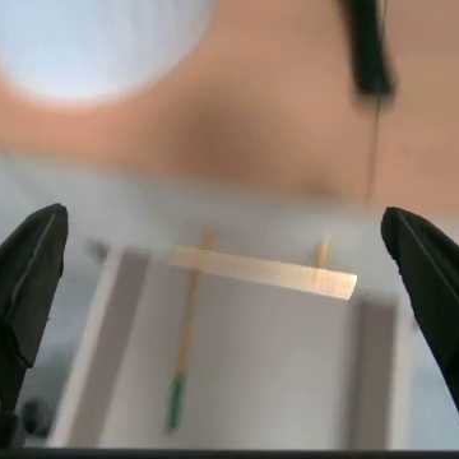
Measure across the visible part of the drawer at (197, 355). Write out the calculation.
Actual size ≈ 37.2 cm
Opposite edges: (81, 347), (411, 371)
Apparent size = sqrt((411 - 81)^2 + (371 - 347)^2) = 331 px
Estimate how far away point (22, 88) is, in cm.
23.4
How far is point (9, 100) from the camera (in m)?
0.246
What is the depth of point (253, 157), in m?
0.219
